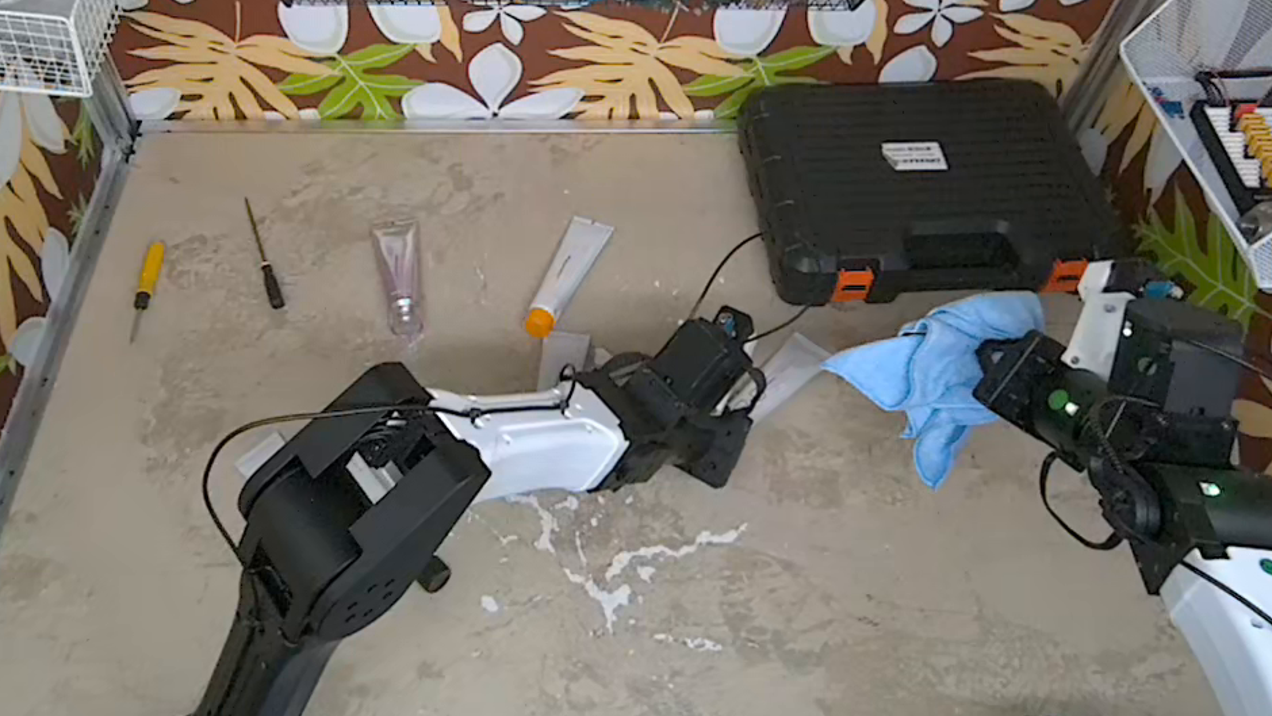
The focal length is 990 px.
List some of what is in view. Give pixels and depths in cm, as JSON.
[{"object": "black plastic tool case", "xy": [880, 188], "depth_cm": 110.2}, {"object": "black box in basket", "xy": [1251, 141], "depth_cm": 84.6}, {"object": "yellow handle screwdriver", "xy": [154, 257], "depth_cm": 109.5}]
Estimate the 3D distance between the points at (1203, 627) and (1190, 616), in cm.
1.0
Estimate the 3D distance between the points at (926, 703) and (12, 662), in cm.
77.4
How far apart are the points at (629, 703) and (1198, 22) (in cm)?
89.0
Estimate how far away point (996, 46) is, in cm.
119.0
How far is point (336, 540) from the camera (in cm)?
52.4
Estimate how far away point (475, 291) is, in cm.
107.7
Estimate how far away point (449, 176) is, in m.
1.190
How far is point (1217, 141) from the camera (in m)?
0.857
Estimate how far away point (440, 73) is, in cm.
121.4
